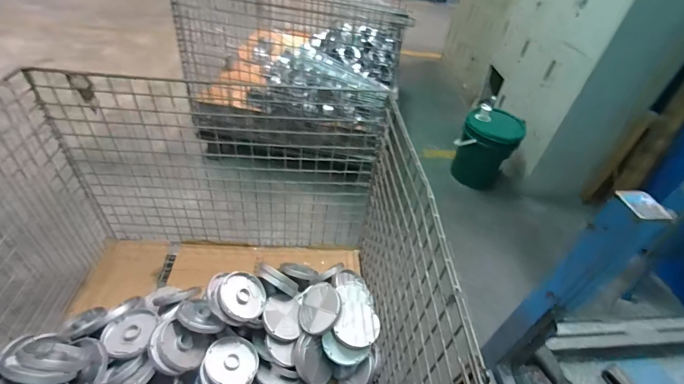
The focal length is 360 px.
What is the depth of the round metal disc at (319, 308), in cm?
109.9
